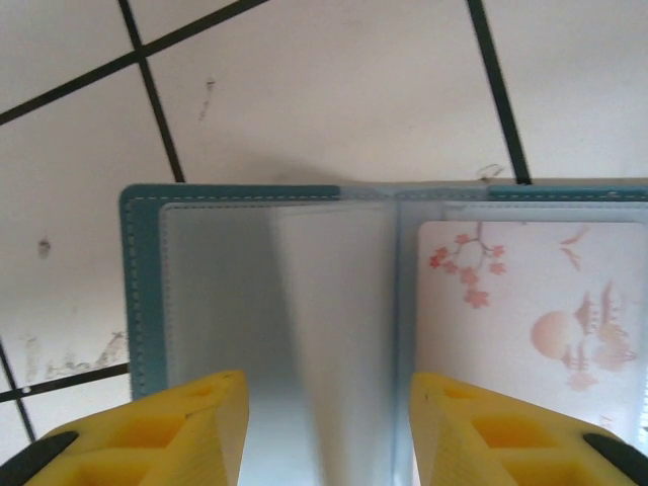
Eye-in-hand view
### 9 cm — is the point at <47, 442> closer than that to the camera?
Yes.

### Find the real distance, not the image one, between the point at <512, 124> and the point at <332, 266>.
Approx. 6.3 cm.

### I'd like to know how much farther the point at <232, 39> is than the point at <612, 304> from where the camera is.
Approx. 2.3 cm.

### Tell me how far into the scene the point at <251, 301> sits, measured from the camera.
Approx. 9.7 cm.

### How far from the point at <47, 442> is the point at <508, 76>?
Approx. 12.8 cm.

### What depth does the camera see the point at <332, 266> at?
Approx. 9.7 cm.

